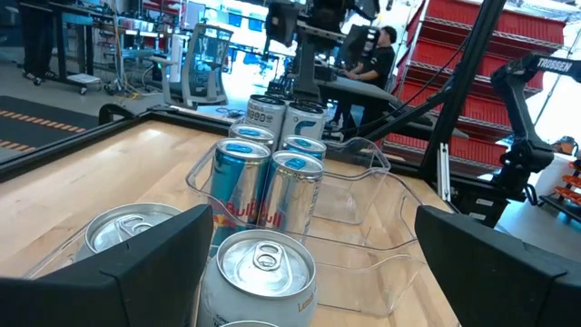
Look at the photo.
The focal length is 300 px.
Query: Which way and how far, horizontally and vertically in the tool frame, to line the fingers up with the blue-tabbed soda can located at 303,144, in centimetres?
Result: 0.1 cm right, then 3.7 cm down
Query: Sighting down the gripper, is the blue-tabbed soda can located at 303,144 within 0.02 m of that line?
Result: No
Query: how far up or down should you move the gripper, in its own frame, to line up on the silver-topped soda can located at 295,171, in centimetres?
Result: 4.2 cm down
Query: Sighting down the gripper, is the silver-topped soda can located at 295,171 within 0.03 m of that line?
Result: No
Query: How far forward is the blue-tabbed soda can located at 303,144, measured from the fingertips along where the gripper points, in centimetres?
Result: About 23.1 cm
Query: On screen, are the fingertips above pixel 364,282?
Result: Yes
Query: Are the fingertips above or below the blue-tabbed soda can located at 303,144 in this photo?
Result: Below
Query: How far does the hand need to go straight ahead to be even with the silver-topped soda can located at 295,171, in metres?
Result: About 0.159 m
